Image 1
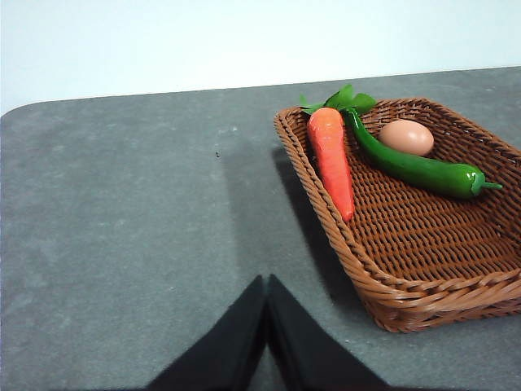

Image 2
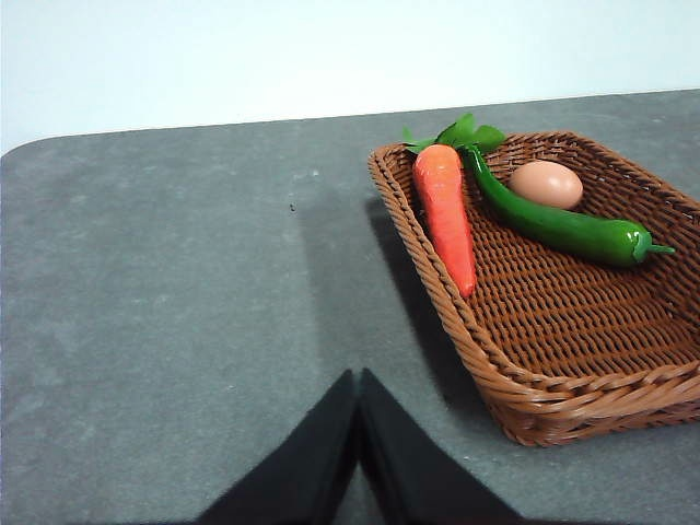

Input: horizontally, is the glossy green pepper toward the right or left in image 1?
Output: Right.
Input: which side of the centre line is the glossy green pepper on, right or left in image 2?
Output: Right.
